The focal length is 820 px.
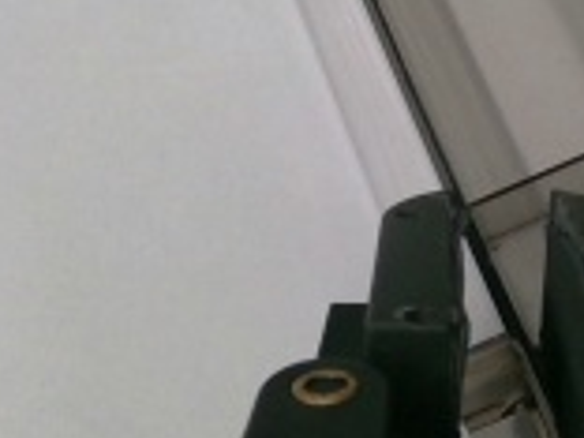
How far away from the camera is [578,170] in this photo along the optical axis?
12.8cm

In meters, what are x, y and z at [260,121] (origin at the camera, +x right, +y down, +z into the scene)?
(-0.005, -0.017, 0.148)

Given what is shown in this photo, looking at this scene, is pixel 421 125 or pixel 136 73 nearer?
pixel 421 125

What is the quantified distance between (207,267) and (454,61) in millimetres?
56

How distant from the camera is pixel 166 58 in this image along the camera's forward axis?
15.8 cm

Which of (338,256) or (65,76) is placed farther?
(65,76)

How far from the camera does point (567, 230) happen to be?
84 millimetres

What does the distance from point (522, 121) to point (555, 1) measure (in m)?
0.024

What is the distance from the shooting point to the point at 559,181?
0.126 meters

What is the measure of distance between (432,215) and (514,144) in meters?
0.048

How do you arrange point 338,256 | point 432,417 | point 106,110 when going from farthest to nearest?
1. point 106,110
2. point 338,256
3. point 432,417

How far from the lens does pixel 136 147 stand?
154 millimetres

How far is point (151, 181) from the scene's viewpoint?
0.150m

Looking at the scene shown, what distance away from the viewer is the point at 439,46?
0.469 feet

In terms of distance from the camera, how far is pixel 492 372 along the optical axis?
0.103m

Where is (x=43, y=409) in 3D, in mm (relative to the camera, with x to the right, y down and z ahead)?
(-40, 31, 142)

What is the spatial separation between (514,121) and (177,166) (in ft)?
0.197

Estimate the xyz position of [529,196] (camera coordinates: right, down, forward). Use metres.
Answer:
(0.037, -0.003, 0.123)

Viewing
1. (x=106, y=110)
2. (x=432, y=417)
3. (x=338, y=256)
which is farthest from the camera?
(x=106, y=110)

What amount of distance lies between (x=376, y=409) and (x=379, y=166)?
8.0 centimetres

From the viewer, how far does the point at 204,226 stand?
14.5 cm
